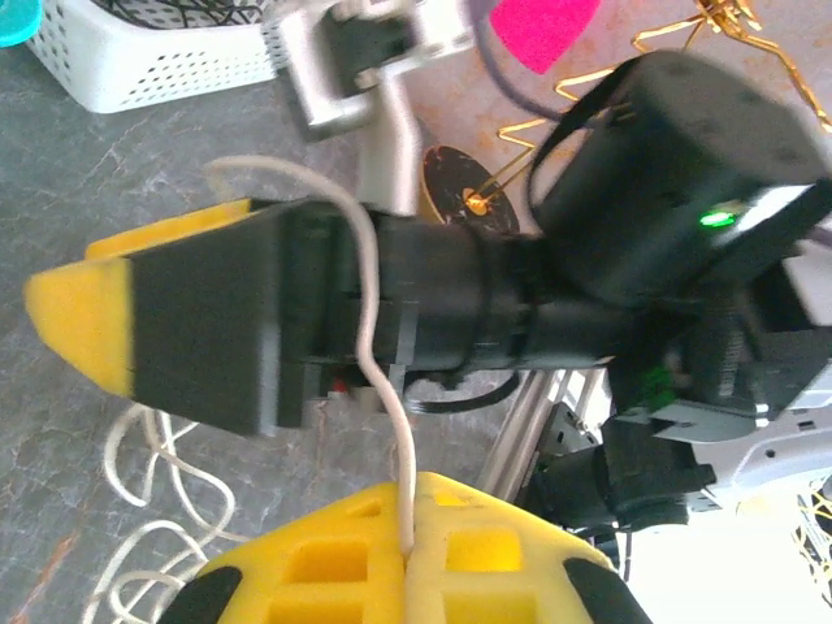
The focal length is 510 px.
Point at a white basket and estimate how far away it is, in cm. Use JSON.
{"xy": [117, 65], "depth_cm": 28.7}
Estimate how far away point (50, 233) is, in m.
0.292
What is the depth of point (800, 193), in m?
0.135
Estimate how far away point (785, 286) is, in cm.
17.4
